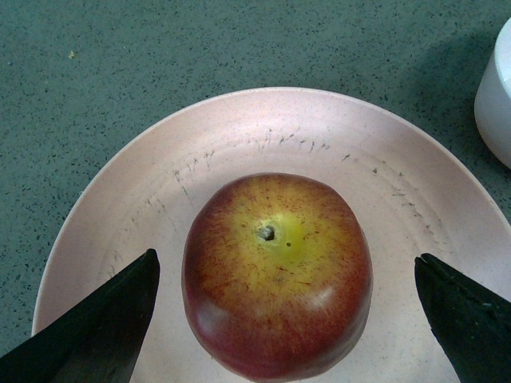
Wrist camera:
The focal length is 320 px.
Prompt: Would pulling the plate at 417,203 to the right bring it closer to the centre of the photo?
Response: no

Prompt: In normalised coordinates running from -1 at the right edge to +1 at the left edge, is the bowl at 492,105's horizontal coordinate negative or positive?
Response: negative

